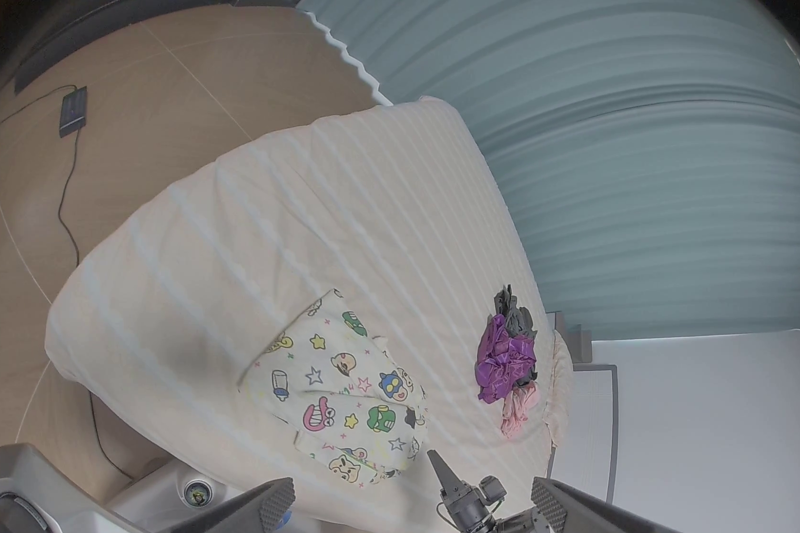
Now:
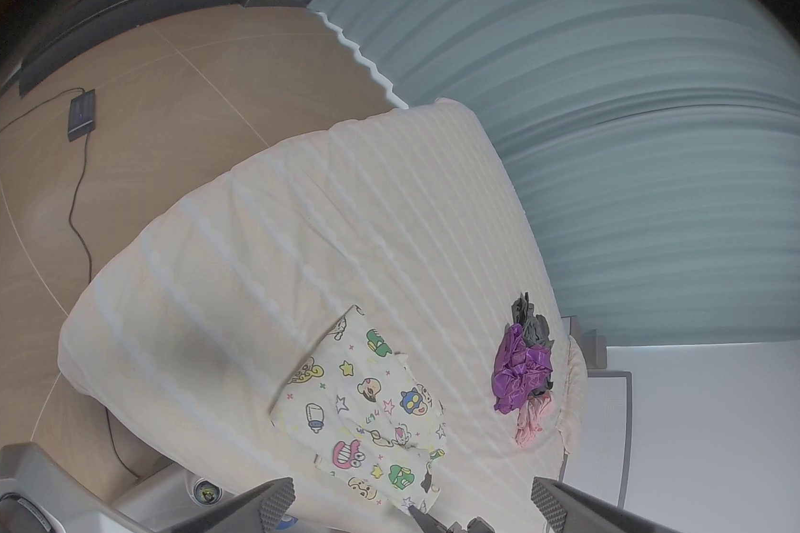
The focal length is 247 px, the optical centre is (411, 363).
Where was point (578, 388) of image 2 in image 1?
[564, 382]
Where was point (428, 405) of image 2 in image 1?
[408, 390]
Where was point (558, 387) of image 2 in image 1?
[543, 380]
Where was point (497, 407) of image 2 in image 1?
[481, 396]
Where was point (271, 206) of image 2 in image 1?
[254, 193]
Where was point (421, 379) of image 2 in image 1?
[401, 363]
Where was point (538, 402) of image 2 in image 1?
[523, 392]
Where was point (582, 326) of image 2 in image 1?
[567, 322]
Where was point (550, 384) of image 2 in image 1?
[534, 375]
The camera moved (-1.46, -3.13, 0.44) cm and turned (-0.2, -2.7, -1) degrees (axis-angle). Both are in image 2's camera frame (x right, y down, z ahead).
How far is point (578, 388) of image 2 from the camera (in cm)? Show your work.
Match in image 1: (564, 382)
Lens distortion: too large to triangulate
Depth ≈ 141.2 cm
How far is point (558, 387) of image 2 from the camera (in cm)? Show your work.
Match in image 1: (543, 380)
Lens distortion: too large to triangulate
Depth ≈ 129.2 cm
